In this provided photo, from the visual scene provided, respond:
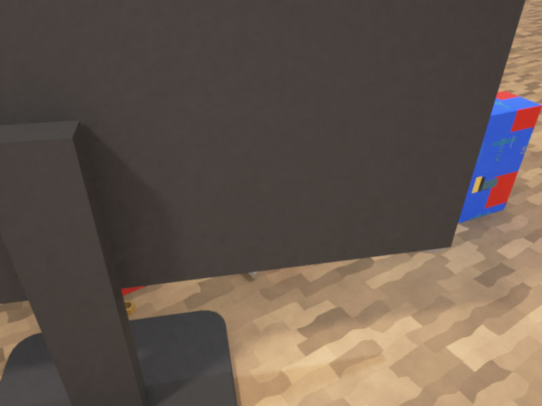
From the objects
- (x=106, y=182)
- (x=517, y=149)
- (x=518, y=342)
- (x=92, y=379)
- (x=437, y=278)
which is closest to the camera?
(x=106, y=182)

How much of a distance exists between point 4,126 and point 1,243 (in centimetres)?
9.1

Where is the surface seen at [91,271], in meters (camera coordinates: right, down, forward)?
(-0.121, 0.046, 0.297)

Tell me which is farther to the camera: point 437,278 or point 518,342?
point 437,278

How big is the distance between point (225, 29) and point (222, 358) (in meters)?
0.320

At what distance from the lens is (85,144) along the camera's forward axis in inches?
10.73

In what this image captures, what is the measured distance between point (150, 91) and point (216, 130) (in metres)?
0.048

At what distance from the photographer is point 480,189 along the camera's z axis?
63.5 centimetres

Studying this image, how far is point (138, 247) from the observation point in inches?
12.85

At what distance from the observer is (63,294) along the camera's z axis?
11.94 inches

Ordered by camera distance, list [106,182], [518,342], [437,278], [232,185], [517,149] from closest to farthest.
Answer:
[106,182]
[232,185]
[518,342]
[437,278]
[517,149]

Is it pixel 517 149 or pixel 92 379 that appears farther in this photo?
pixel 517 149

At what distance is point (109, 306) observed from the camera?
31.7cm

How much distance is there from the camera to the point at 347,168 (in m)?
0.324

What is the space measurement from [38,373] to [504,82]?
4.147 ft

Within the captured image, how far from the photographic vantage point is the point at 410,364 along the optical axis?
0.451 metres

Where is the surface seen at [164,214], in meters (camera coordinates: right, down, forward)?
(-0.076, 0.008, 0.315)

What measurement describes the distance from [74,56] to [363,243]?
0.252m

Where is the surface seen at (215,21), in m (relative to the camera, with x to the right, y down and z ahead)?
(-0.032, -0.103, 0.251)

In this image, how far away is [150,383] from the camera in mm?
419

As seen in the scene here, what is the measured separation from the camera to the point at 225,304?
1.699ft

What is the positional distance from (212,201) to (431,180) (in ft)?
0.563
